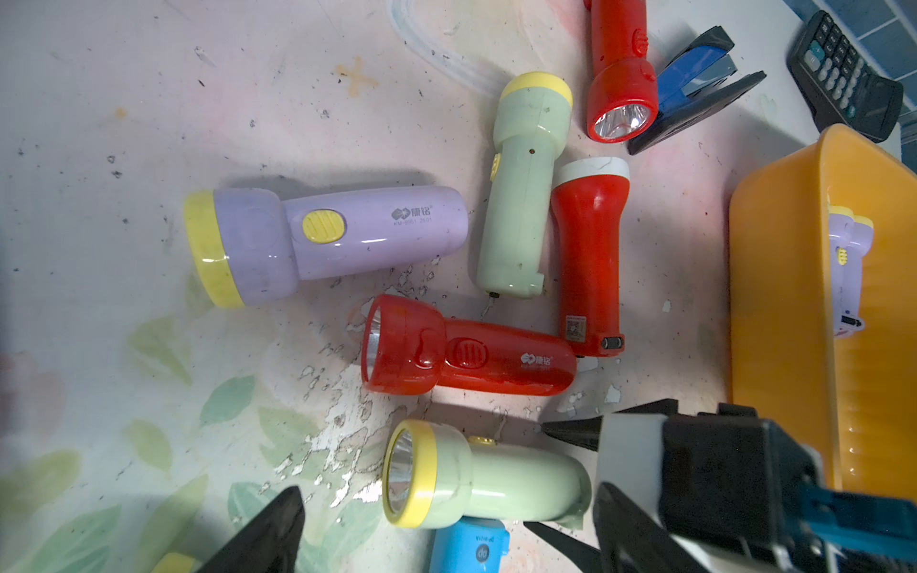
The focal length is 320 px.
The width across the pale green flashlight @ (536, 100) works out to 0.036 meters.
